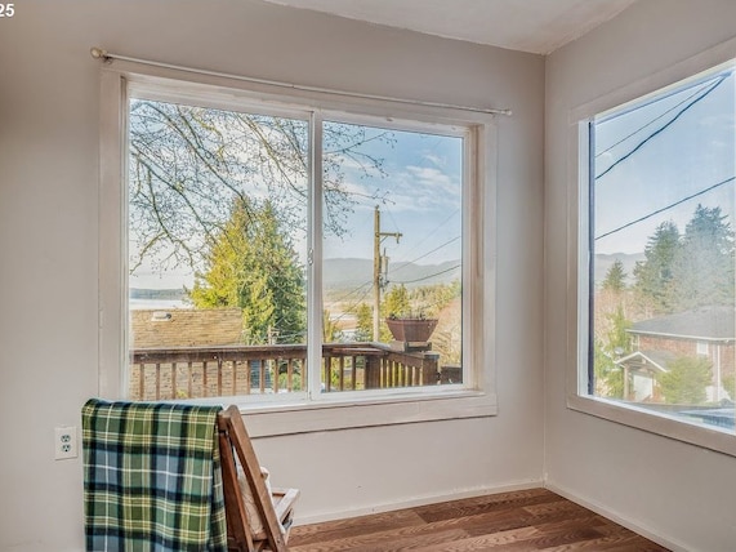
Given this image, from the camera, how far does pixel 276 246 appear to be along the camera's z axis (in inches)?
98.6

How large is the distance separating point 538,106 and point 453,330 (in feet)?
4.44

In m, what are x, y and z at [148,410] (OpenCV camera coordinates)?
(-0.61, 0.37, 1.45)

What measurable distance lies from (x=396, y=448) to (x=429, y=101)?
1.78m

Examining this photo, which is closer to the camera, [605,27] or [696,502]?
[696,502]

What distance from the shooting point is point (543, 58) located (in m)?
2.96

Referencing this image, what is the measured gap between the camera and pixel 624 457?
8.04 ft

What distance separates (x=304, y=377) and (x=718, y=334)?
1.78m

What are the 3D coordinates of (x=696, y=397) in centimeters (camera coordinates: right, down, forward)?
(135, 50, 215)

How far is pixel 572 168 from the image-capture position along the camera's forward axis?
9.01 ft

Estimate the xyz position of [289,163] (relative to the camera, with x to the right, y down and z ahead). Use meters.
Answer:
(-0.38, -0.55, 2.53)

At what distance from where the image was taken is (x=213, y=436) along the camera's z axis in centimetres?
141

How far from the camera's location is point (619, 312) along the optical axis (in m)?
2.56

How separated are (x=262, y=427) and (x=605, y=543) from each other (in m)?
1.59

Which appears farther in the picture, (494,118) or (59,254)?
(494,118)

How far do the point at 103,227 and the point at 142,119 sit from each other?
1.69ft

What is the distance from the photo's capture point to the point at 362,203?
2676mm

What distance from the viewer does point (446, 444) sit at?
2.73 meters

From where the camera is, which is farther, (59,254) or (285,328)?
(285,328)

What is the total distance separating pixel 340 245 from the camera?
2628 millimetres

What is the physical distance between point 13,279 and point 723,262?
9.11 ft
